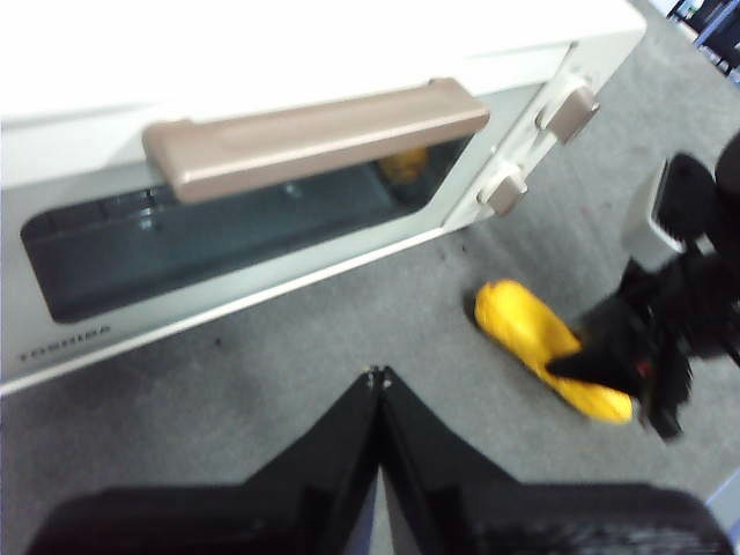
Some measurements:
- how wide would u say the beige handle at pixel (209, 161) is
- Roughly 2.5 cm
